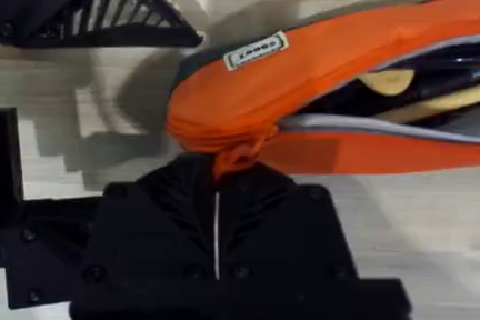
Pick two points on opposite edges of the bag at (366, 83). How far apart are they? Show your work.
Physical span ≈ 8.5 cm
Opposite edges: (360, 11), (375, 172)
Span in the image = sqrt((375 - 360)^2 + (172 - 11)^2) = 162 px
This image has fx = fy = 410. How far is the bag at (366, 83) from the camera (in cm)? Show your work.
Distance from the camera = focal length * physical span / span in the image = 410 * 8.5 / 162 = 21.5 cm
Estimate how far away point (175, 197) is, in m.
0.166
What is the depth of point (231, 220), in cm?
16.4
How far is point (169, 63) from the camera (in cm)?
27.7
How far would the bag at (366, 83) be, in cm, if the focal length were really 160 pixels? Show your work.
Distance from the camera = focal length * physical span / span in the image = 160 * 8.5 / 162 = 8.4 cm
